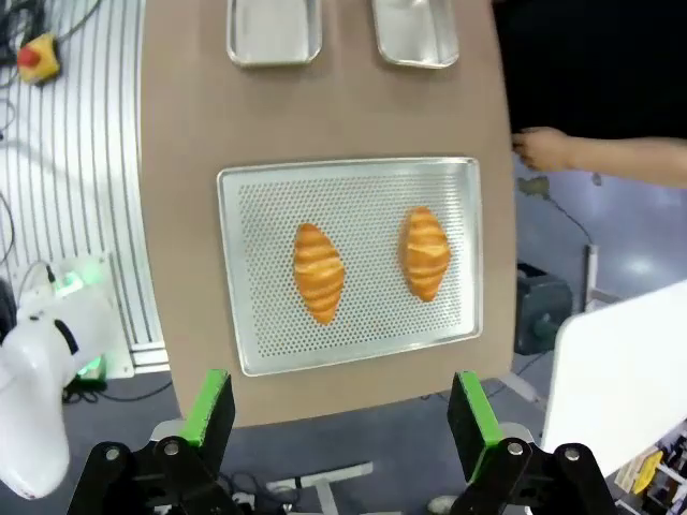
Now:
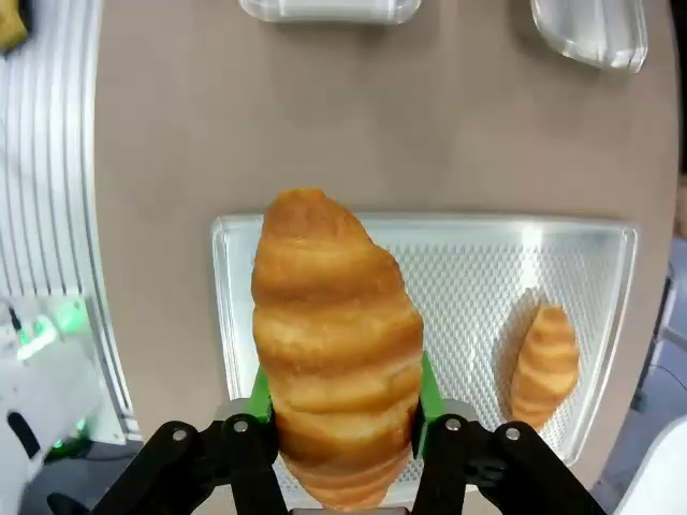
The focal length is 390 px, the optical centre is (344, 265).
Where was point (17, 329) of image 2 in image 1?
[52, 281]
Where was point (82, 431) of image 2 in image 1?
[99, 370]
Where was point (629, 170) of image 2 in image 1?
[465, 123]
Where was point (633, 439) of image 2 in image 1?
hidden
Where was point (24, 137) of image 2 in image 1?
[57, 143]
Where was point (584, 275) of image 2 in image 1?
[443, 189]
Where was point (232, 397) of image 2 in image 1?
[228, 282]
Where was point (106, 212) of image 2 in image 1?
[148, 171]
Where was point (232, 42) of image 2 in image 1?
[221, 73]
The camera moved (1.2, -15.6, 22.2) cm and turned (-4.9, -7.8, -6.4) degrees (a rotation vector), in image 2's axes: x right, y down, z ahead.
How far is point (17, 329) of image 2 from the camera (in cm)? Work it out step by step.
In image 1: (52, 281)
Lens distortion: too large to triangulate
Estimated depth ≈ 38.9 cm
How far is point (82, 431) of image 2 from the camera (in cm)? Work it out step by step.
In image 1: (99, 370)
Lens distortion: too large to triangulate
Estimated depth ≈ 47.6 cm
